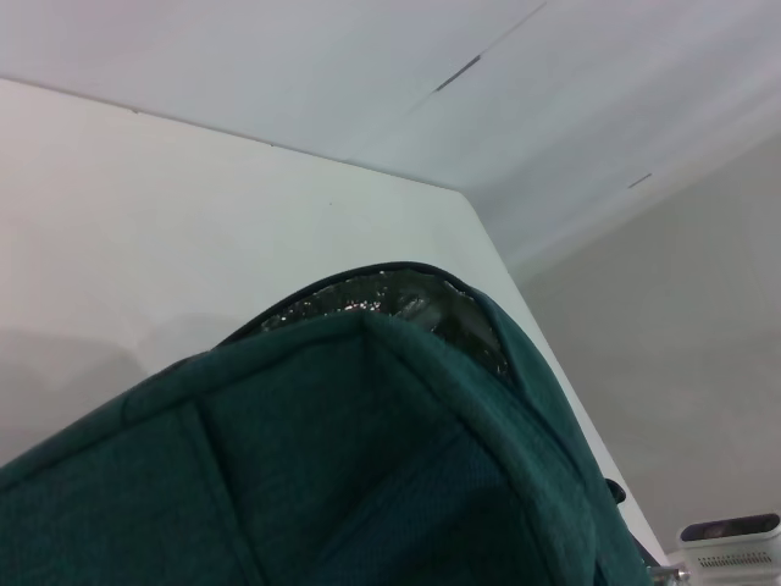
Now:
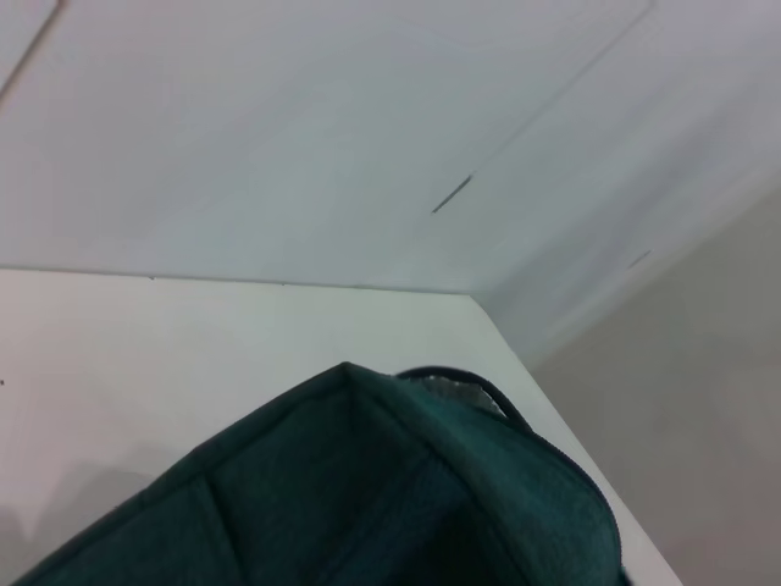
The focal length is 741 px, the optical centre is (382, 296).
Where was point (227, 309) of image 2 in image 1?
[210, 159]
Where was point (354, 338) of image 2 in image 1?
[339, 211]
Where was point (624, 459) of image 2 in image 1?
[591, 379]
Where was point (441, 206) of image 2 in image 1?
[443, 84]
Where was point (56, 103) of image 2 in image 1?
out of view
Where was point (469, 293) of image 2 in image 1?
[459, 189]
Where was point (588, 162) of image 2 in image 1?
[601, 60]
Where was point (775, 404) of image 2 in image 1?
[747, 341]
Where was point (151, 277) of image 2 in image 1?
[133, 112]
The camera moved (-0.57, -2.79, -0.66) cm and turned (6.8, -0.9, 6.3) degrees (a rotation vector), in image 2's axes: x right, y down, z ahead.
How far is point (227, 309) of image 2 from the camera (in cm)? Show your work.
Match in image 1: (210, 159)
Lens distortion: small
With the camera's turn undone = (210, 159) rotated by (-6.8, 0.9, -6.3) degrees = (215, 267)
Shift in y = 267 - 309 = -42 px
Pixels from centre = 267 - 296 = -29 px
Depth = (focal length * move down - pixels from centre * move ahead) / shift = (741 * (-2.79) - (-29) * (-0.66)) / (-42) = (-2067.39 - 19.14) / (-42) = -2086.53 / (-42) = 49.7 cm
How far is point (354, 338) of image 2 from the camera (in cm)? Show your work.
Match in image 1: (339, 211)
Lens distortion: small
With the camera's turn undone = (339, 211) rotated by (-6.8, 0.9, -6.3) degrees = (347, 304)
Shift in y = 304 - 338 = -34 px
Pixels from centre = 304 - 296 = 8 px
Depth = (focal length * move down - pixels from centre * move ahead) / shift = (741 * (-2.79) - 8 * (-0.66)) / (-34) = (-2067.39 - (-5.28)) / (-34) = -2062.11 / (-34) = 60.7 cm
